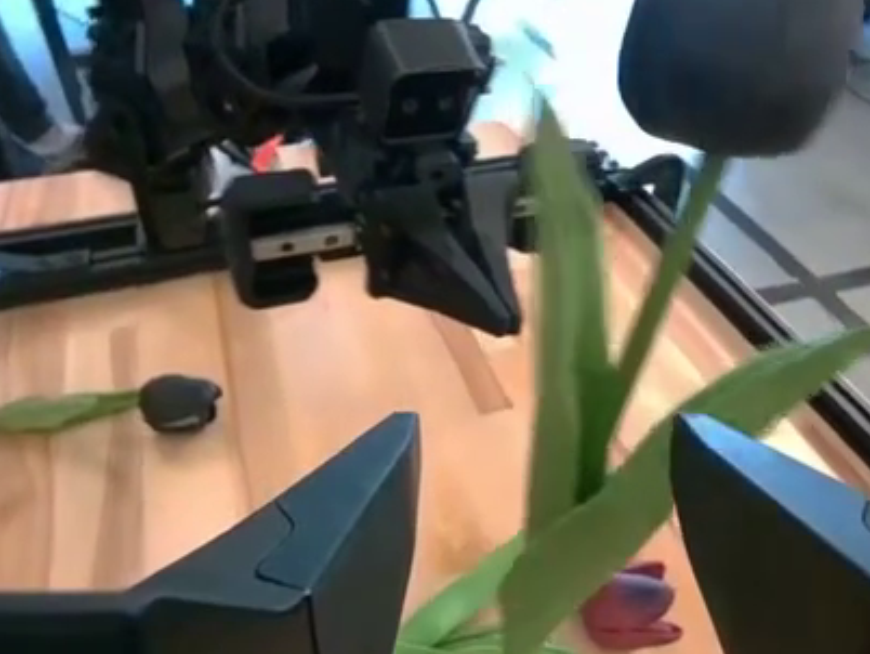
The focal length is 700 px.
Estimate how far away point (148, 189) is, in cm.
47.5
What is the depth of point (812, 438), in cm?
43.9
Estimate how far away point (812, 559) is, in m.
0.069
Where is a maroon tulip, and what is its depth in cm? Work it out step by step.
Position in the image: (626, 607)
Edges: (583, 616), (671, 600)
Size in pixels = sqrt((671 - 583)^2 + (616 - 600)^2) = 89 px
True size: about 4.0 cm
Depth = focal length * true size / size in pixels = 700 * 4.0 / 89 = 31.5 cm
